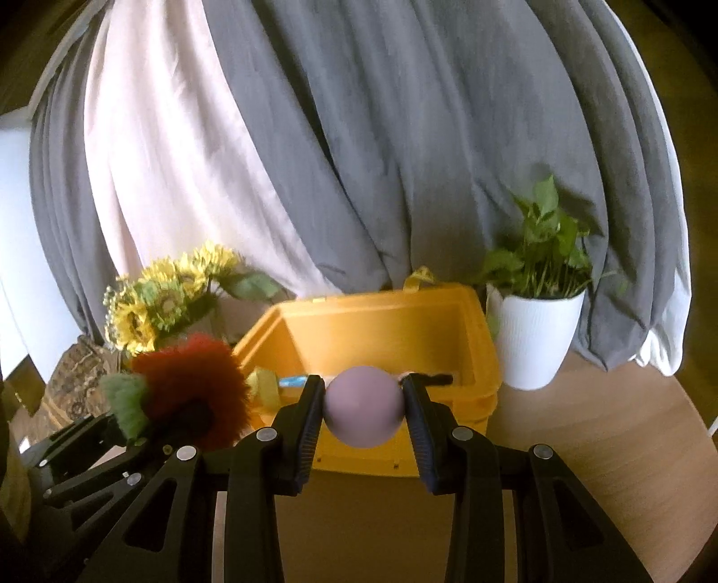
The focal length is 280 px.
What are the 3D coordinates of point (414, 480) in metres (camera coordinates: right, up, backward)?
(0.057, -0.192, -0.261)

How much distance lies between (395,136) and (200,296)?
399 millimetres

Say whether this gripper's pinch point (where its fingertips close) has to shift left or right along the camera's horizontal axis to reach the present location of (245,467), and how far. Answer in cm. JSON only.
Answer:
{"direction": "left", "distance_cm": 3.1}

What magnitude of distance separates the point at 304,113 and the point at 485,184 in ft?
1.012

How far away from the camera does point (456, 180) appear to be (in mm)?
328

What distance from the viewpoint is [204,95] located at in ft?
1.095

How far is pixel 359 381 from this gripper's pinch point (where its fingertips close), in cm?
3.5

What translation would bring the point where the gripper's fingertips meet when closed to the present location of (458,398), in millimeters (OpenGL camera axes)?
(69, -30, -59)

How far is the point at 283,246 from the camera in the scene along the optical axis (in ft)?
1.605

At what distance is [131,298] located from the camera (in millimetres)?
300

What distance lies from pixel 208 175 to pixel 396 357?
16.98 inches

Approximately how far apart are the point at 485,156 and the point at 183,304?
0.499 m

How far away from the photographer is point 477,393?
18.7cm

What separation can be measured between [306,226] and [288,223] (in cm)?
3.8

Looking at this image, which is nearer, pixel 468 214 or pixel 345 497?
pixel 345 497

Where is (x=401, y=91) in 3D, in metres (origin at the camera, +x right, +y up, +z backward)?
(0.049, 0.279, -0.273)

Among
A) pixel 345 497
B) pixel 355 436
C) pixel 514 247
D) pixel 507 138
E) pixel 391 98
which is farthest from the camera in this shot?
pixel 514 247

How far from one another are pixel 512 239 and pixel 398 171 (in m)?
0.221

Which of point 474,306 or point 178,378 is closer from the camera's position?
point 178,378

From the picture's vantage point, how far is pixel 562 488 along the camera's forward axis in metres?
0.046

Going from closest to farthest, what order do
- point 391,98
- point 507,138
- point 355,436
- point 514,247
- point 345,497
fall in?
point 355,436 → point 345,497 → point 507,138 → point 391,98 → point 514,247

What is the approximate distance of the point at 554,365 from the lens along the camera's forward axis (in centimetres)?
30.6

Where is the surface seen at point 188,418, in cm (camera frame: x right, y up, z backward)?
(-8.3, -5.2, -10.4)

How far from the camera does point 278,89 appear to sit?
29.2cm

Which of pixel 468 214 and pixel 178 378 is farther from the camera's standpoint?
pixel 468 214

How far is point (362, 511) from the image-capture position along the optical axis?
0.784 ft

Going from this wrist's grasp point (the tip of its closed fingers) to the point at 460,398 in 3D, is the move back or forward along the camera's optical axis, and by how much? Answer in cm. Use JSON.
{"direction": "forward", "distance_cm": 5.8}
